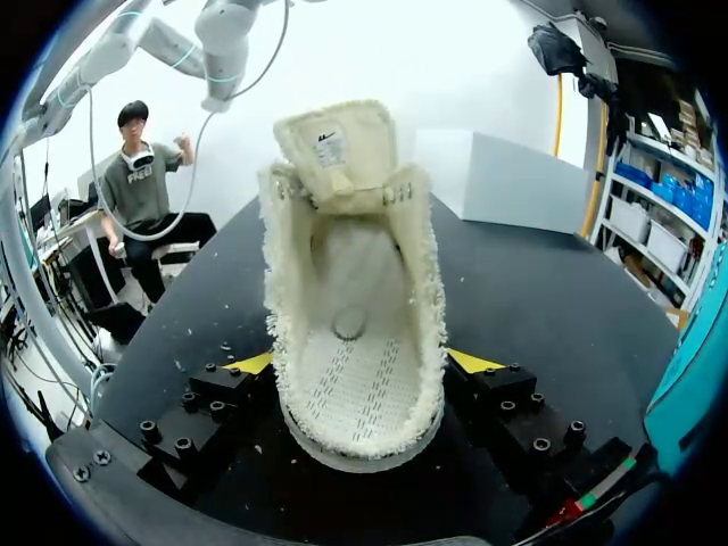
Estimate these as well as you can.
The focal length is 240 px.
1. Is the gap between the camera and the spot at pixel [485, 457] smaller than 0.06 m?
no
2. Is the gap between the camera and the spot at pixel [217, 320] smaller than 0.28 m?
yes
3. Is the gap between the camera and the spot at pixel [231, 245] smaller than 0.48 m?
yes
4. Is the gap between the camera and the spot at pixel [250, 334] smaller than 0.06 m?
no
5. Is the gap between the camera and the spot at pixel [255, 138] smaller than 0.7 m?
no
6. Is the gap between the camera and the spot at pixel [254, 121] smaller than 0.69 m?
no
